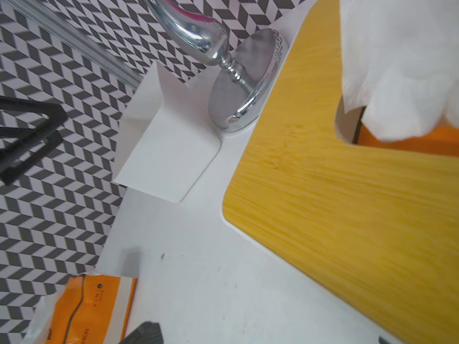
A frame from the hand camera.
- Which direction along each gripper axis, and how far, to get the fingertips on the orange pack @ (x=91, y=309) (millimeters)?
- Move 231 mm left, 191 mm down and 158 mm forward.
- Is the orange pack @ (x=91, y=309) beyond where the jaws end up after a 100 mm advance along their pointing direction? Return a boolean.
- True
